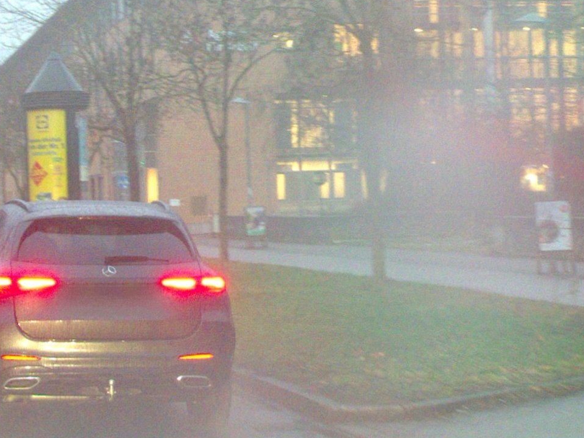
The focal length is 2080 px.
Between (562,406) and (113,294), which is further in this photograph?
(562,406)

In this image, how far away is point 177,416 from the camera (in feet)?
44.2

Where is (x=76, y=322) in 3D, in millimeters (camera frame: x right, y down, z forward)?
(-1389, 668, 13452)

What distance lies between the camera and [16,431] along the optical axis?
524 inches

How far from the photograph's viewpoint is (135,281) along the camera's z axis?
44.2 ft

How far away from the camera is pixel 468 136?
63.7 metres

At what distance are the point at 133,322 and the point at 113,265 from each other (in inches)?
15.6

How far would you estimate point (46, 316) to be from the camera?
13.4 m

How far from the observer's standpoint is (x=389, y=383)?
16.9 metres

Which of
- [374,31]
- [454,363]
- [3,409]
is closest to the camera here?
[3,409]

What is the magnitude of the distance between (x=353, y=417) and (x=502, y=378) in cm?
264

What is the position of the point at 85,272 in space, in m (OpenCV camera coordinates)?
(-1.33, 0.34, 13.42)

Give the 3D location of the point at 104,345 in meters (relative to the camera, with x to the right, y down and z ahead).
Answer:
(-1.21, 0.81, 13.43)

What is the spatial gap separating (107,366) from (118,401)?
0.24 m

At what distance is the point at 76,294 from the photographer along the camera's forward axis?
44.1 ft

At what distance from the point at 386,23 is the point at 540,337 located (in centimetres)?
1117

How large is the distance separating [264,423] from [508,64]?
164ft

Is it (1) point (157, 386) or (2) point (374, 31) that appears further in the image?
(2) point (374, 31)

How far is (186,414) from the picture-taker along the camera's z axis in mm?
13464

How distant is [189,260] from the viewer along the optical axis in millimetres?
13602

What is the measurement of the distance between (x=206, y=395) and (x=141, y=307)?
70 centimetres

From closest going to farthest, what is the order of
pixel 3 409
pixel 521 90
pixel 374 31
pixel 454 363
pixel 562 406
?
pixel 3 409
pixel 562 406
pixel 454 363
pixel 374 31
pixel 521 90

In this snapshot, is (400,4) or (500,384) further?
(400,4)
